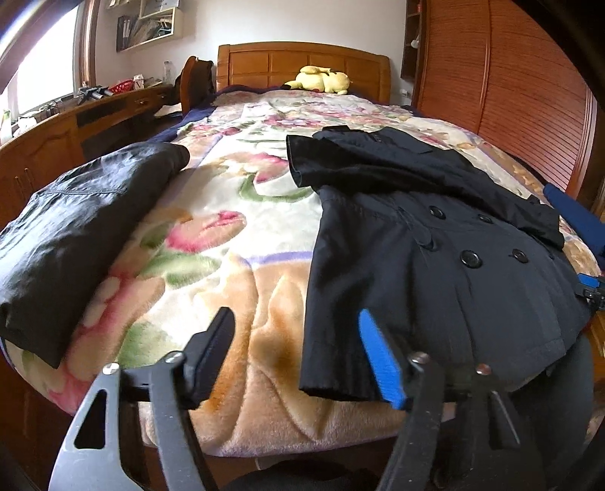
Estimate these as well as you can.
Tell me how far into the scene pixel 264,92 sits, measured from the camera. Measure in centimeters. Looks like 127.8 cm.
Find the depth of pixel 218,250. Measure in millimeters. Somewhere near 189 mm.
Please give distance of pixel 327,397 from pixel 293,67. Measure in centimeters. That's roughly 191.1 cm.
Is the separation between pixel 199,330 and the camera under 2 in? no
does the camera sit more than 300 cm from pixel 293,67 no
